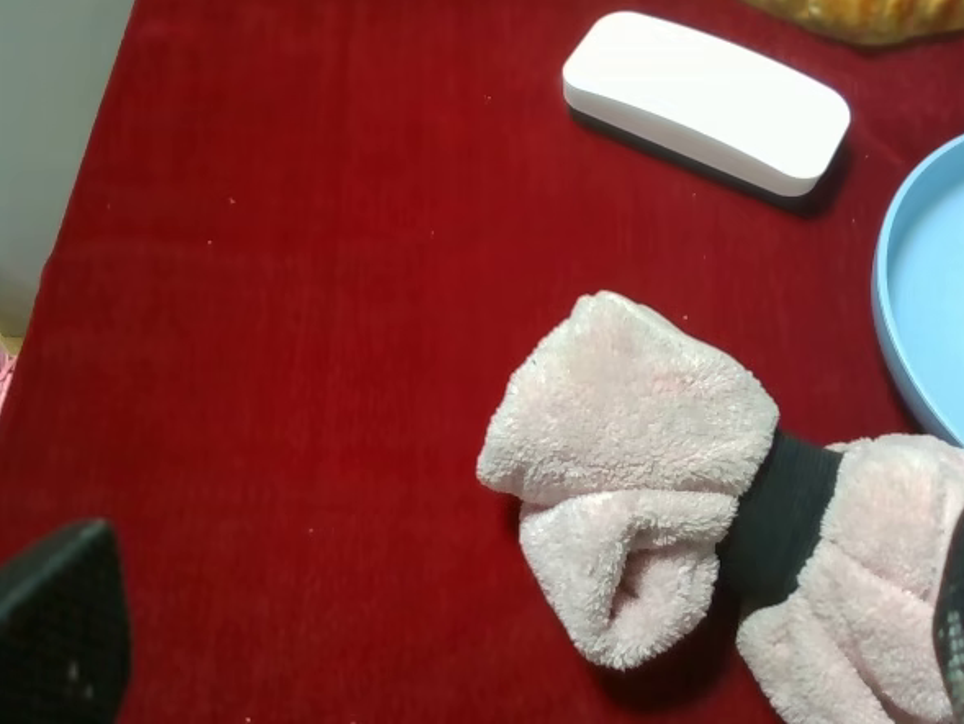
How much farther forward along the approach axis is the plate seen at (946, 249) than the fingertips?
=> I'd say 13.9 in.
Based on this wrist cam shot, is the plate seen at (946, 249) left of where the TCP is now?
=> no
